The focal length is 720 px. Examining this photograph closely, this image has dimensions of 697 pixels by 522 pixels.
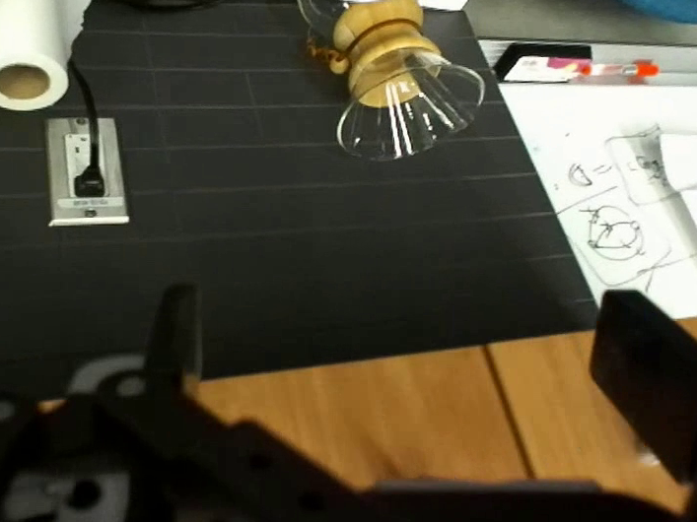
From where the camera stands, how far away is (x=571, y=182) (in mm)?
1016

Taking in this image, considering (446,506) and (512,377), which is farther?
(512,377)

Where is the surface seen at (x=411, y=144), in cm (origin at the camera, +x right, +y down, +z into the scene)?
(6.4, -12.2, 76.1)

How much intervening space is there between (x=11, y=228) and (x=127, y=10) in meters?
0.290

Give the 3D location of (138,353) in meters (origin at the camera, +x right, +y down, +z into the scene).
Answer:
(-0.165, 0.073, 0.557)

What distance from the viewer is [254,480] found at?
0.283 ft

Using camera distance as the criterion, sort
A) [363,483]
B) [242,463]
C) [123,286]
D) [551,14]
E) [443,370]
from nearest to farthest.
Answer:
[242,463] < [363,483] < [443,370] < [123,286] < [551,14]

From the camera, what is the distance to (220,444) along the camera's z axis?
9.2cm

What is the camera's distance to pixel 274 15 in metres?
0.798

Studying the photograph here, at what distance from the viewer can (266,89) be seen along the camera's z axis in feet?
2.427

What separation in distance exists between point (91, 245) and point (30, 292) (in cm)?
6.4

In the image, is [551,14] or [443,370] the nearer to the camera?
[443,370]

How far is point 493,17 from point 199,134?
504 millimetres

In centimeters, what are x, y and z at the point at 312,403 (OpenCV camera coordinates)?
(-1.4, 5.1, 26.2)

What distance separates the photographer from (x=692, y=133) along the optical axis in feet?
3.775

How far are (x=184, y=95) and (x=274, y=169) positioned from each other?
0.119 meters

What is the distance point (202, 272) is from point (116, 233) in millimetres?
81

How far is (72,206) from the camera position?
59.7 cm

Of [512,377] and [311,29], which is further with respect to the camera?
[311,29]

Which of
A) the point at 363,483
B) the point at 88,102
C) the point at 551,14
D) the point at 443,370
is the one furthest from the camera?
the point at 551,14

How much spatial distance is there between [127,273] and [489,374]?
37.9 cm

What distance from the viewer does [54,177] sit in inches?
23.74

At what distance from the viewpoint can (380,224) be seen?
70.2cm
